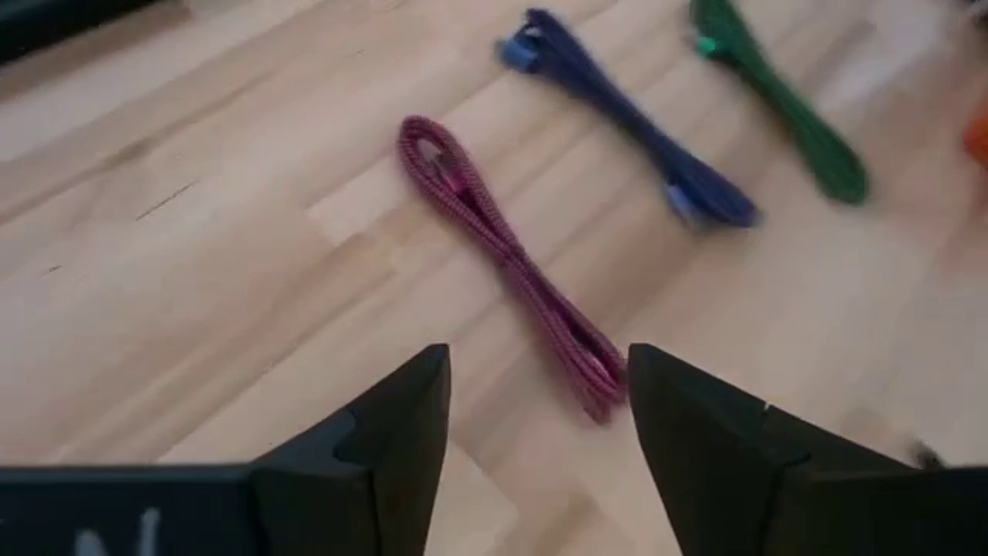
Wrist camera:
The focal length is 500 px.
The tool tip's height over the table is 11.4cm.
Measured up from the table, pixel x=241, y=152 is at 0.0cm.
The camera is 21.9cm above the table.
